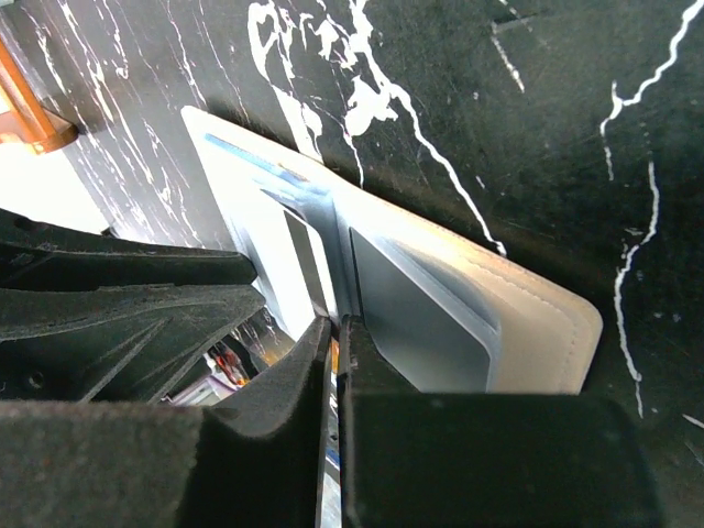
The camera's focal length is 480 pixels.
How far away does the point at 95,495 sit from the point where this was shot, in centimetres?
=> 3.0 centimetres
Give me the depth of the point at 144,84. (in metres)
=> 0.215 metres
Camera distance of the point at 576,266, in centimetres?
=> 8.6 centimetres
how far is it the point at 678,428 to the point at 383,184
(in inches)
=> 3.1 inches
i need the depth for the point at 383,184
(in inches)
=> 4.6 inches
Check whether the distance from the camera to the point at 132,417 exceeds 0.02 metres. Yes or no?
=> yes
